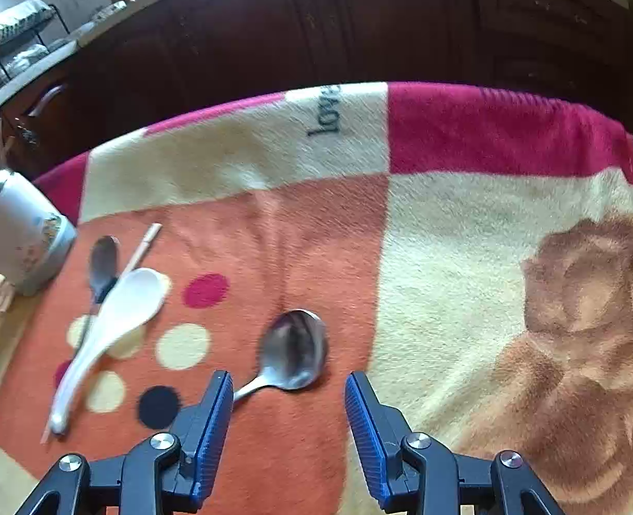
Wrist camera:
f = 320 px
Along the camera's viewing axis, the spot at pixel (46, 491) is 0.038 m out.
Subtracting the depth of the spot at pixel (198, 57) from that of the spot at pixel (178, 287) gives -0.584 m.
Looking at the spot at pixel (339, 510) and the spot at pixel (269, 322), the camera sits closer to the spot at pixel (339, 510).
